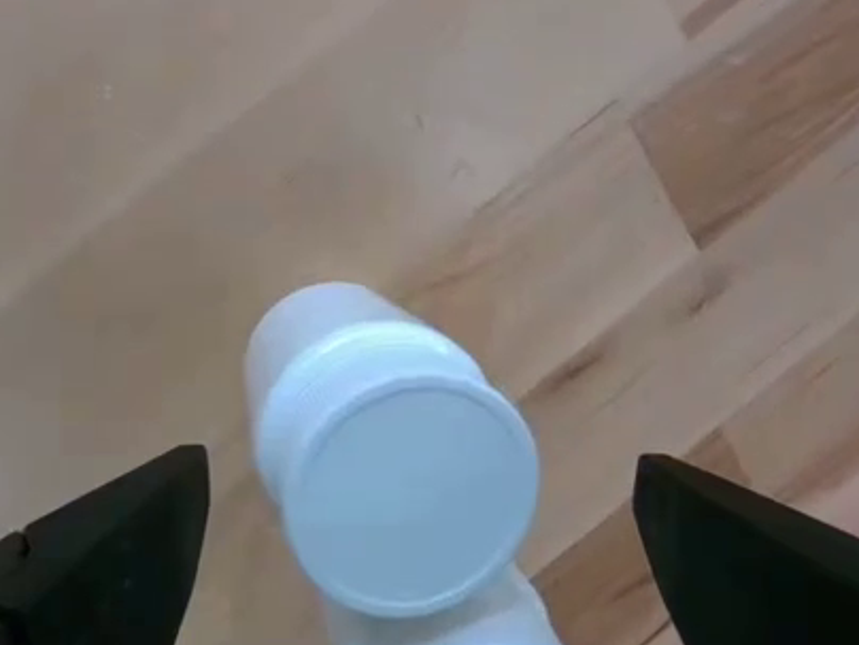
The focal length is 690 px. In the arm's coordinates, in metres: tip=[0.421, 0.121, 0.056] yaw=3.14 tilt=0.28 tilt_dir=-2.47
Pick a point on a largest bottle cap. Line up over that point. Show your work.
Largest bottle cap: pixel (396, 448)
Going straight down, the gripper lands at: (433, 487)
Error right in the image ~ -0.011 m
Error up in the image ~ 0.013 m
Image right, in the arm's axes = (cos(yaw), sin(yaw)) = (cos(3.14), sin(3.14)) = (-1.000, 0.002)
Image up, in the arm's axes = (-sin(yaw), cos(yaw)) = (-0.002, -1.000)
Move = error right * image right + error up * image up = -0.011 * (-1.000, 0.002) + 0.013 * (-0.002, -1.000) = (0.011, -0.013) m
Goal = tip + move = (0.421, 0.121) + (0.011, -0.013) = (0.432, 0.108) m
Distance to move = sqrt(0.011**2 + (-0.013)**2) = 0.017 m
Lined up already (within 0.02 m)? 0.017 < 0.02, so yes
